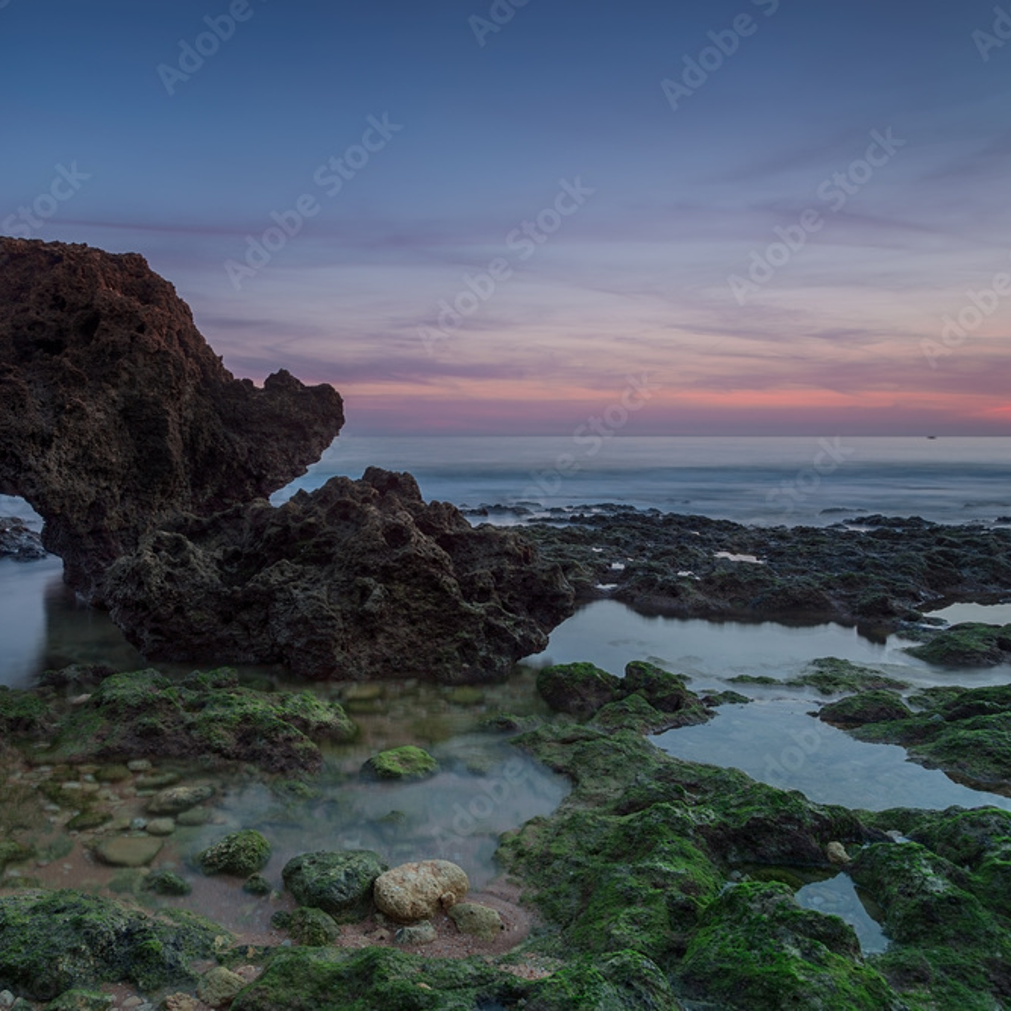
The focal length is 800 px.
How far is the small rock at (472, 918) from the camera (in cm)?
468.4
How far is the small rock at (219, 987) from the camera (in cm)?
391.0
